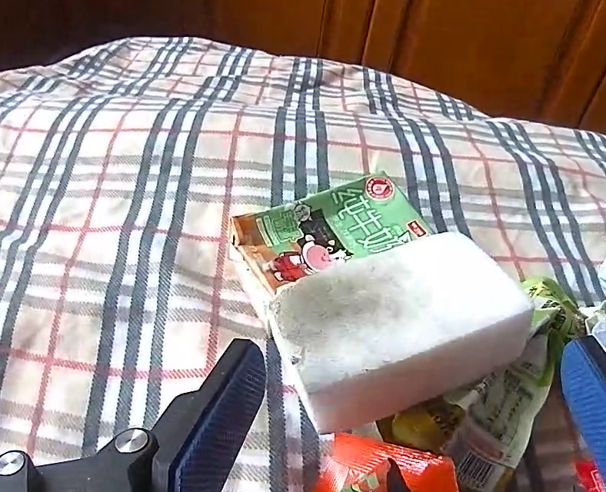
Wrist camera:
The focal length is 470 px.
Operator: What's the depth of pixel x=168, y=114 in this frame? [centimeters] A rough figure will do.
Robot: 31 centimetres
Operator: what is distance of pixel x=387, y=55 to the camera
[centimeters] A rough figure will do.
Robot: 85 centimetres
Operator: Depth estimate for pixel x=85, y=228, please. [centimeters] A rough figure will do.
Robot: 25 centimetres
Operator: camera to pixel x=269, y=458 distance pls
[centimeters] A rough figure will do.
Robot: 16 centimetres
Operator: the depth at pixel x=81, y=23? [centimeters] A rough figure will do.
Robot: 114 centimetres
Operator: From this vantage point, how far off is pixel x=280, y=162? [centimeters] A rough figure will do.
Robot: 29 centimetres
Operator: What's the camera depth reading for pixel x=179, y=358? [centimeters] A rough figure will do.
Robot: 20 centimetres
